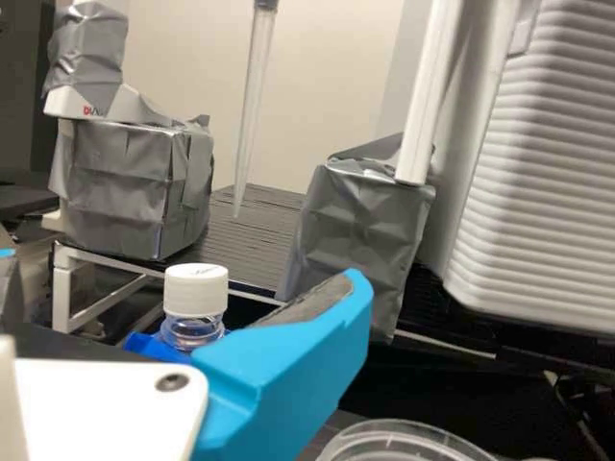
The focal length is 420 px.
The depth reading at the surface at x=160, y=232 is 0.356 m.
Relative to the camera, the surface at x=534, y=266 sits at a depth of 0.269 m.
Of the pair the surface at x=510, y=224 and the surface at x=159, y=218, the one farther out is the surface at x=159, y=218.
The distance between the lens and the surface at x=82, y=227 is 0.365 m.
